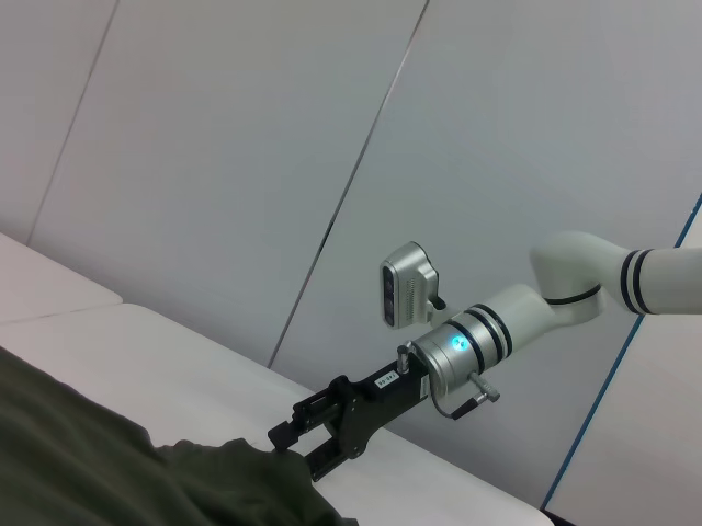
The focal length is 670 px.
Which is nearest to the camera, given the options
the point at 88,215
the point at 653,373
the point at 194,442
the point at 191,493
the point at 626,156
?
the point at 191,493

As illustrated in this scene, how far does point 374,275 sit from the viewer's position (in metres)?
0.818

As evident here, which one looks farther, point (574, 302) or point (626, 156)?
point (626, 156)

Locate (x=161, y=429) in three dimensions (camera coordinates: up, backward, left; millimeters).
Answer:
(-138, -570, 154)

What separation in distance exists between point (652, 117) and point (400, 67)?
0.288 metres

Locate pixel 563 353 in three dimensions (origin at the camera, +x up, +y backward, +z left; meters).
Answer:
(-0.100, -0.777, -0.253)

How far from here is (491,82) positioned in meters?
0.781

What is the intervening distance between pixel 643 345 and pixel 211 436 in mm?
1249

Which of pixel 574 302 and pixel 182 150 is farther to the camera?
pixel 182 150

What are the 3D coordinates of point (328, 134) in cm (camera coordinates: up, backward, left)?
(16.4, -82.4, 1.9)

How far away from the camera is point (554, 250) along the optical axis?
2.086 ft

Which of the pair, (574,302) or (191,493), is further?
(574,302)

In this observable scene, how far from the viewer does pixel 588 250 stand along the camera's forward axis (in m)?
0.615

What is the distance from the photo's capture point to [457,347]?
0.593 m

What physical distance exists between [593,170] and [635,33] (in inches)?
6.12

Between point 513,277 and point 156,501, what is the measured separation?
48.6 cm

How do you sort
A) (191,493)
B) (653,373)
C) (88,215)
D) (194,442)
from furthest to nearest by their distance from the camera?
(653,373) > (88,215) > (194,442) > (191,493)

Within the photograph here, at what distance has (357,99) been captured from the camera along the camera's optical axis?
2.674ft

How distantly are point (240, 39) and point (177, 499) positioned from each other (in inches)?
23.13

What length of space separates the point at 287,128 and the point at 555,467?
0.517 m

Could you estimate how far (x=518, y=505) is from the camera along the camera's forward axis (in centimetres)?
74.7

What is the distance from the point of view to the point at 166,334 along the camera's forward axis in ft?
2.612

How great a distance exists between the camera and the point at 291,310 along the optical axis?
84.3 centimetres
